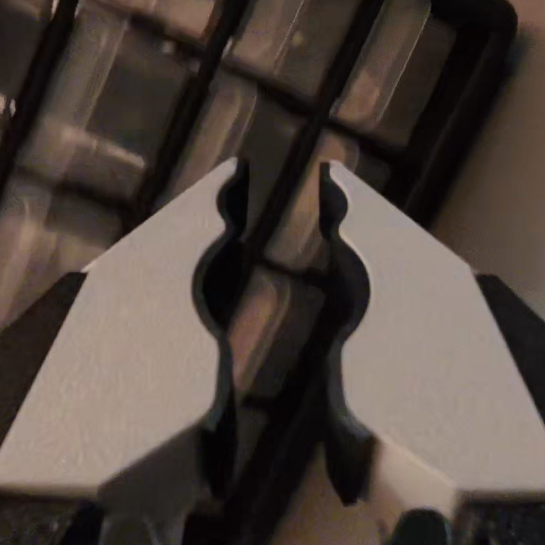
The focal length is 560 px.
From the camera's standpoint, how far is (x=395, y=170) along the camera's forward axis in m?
0.225

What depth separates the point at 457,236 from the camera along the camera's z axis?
0.217 m

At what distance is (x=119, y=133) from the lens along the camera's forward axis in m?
0.181

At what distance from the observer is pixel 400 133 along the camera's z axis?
220mm

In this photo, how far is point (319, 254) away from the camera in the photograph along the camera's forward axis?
227 mm

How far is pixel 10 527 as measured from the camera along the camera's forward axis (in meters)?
0.063
